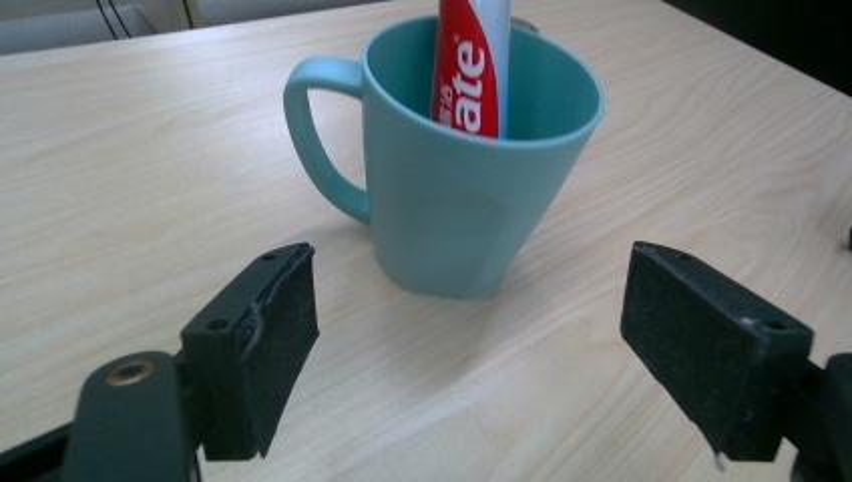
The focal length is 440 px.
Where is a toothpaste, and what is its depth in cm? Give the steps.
Location: (471, 57)
Edges: (437, 66), (508, 68)
Size in pixels = sqrt((508 - 437)^2 + (68 - 66)^2) = 71 px
Physical size ≈ 2.5 cm
Depth = focal length * physical size / size in pixels = 440 * 2.5 / 71 = 15.5 cm
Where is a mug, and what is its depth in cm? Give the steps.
Location: (451, 205)
Edges: (313, 59), (546, 208)
Size in pixels = sqrt((546 - 313)^2 + (208 - 59)^2) = 277 px
Physical size ≈ 10.4 cm
Depth = focal length * physical size / size in pixels = 440 * 10.4 / 277 = 16.5 cm
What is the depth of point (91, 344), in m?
0.176
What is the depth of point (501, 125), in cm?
16.4
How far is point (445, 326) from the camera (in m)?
0.204
